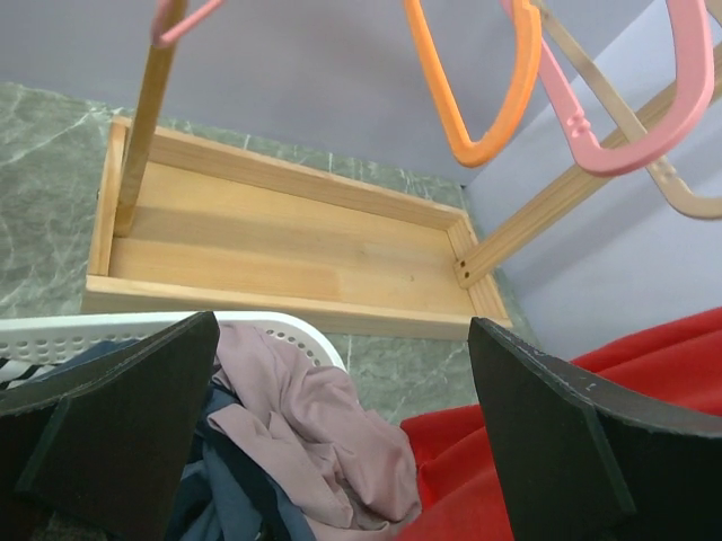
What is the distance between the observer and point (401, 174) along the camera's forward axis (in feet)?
2.815

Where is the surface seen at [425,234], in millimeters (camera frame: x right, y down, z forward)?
(117, -68, 780)

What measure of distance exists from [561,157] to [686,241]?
261 millimetres

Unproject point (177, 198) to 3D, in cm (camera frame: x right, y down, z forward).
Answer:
(-22.6, -9.3, 54.7)

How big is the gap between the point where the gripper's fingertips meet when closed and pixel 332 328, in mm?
409

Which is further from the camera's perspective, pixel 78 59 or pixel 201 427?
pixel 78 59

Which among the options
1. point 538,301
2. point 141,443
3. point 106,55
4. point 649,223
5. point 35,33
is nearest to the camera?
point 141,443

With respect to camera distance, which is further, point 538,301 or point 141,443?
point 538,301

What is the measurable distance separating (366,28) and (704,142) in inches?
20.05

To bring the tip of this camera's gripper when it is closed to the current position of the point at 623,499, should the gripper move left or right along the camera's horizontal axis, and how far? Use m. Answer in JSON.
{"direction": "right", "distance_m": 0.044}

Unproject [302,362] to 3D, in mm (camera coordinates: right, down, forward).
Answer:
(-50, 79, 394)

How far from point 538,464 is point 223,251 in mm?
498

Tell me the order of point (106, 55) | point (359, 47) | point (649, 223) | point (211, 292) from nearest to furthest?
point (211, 292) < point (106, 55) < point (359, 47) < point (649, 223)

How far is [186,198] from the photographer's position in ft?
1.819

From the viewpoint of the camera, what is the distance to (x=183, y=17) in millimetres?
302

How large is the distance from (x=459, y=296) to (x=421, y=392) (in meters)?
0.206

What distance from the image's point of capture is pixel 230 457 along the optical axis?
0.285m

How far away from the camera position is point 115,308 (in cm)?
41.2

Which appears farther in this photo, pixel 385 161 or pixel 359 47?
pixel 385 161

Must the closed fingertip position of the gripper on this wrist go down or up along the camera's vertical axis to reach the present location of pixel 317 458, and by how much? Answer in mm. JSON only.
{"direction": "down", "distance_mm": 111}

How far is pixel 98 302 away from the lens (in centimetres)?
40.3

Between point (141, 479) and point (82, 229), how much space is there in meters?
0.453

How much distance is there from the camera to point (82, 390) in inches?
3.19

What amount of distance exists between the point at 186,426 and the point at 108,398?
0.043 m

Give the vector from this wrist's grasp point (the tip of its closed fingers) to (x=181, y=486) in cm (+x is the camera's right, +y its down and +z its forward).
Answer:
(-10.1, 11.0, 11.3)

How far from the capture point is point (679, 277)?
645mm

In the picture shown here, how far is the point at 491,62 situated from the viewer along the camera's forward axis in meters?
0.718
